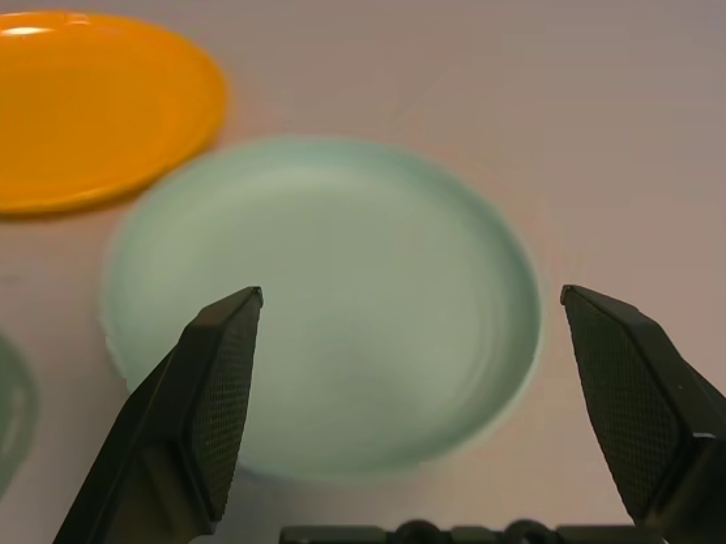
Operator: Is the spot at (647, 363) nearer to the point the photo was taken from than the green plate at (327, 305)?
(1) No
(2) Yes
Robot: 2
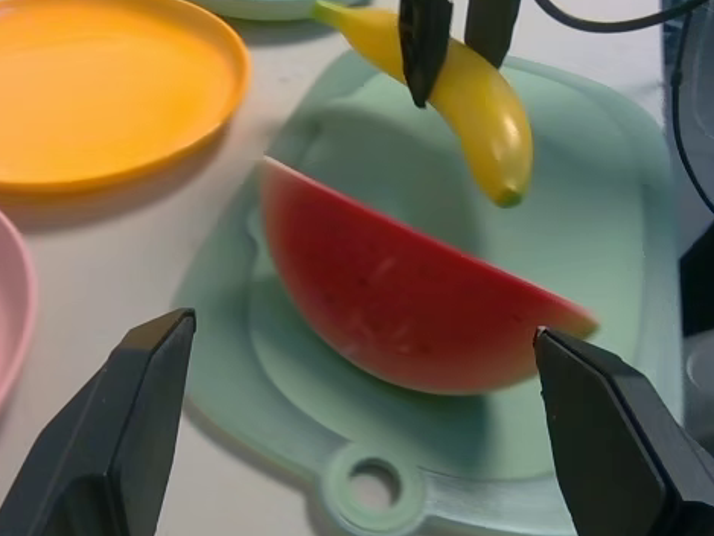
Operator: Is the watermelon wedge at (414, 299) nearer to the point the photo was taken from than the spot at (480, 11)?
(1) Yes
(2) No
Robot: 1
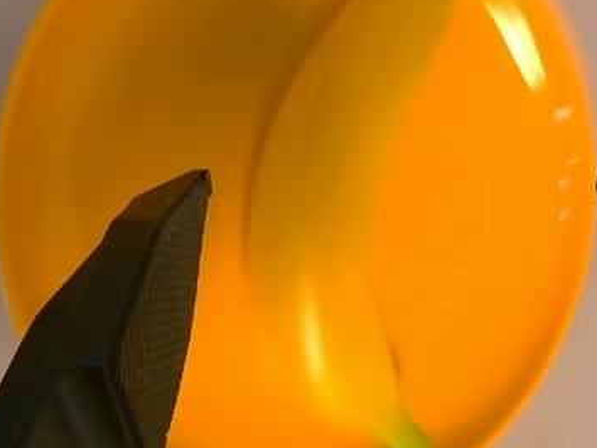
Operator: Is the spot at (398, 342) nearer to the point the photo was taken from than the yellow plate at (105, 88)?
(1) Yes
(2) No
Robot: 2
